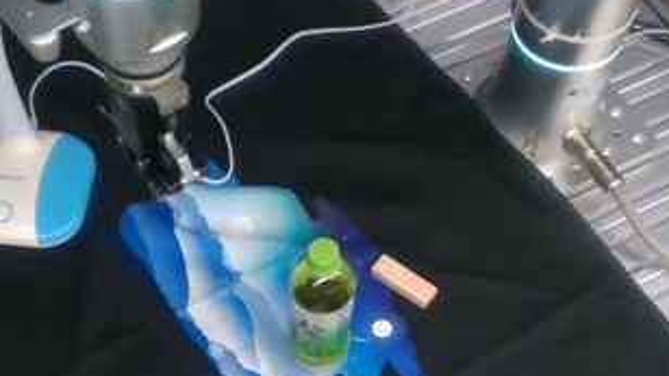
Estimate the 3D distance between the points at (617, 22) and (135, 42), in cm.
55.5
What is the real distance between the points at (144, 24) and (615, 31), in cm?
56.3
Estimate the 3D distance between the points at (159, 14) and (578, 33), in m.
0.52
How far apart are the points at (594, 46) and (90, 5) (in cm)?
58.5
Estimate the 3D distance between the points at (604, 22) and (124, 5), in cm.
55.2
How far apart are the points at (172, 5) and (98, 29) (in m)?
0.06
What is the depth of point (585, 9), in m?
1.01
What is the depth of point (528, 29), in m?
1.08
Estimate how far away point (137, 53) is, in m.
0.73
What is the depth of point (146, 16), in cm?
70.0
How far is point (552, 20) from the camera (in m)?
1.04
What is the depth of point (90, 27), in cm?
71.7
